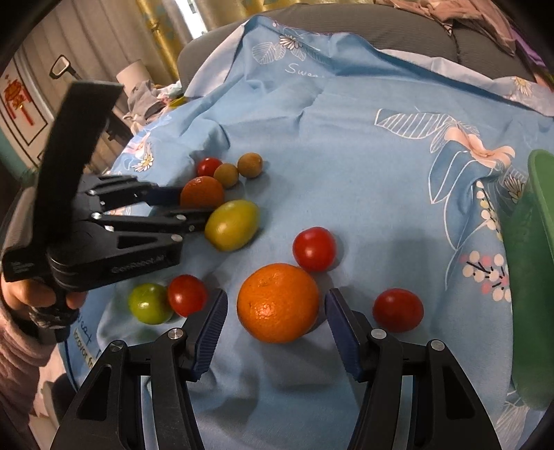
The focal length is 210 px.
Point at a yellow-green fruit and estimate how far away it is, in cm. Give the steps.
Location: (233, 224)
Edges: (213, 244), (254, 203)
Size in pixels = √((254 − 213)² + (244 − 203)²) = 58 px
Real size ≈ 4.5 cm
Depth = focal length × real size / size in pixels = 210 × 4.5 / 58 = 16.3 cm
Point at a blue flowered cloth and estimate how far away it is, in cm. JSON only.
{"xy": [385, 152], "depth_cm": 17.8}
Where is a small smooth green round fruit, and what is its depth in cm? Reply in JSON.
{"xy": [149, 305], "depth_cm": 13.0}
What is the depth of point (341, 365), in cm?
10.4
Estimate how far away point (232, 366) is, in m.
0.119
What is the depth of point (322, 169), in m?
0.192
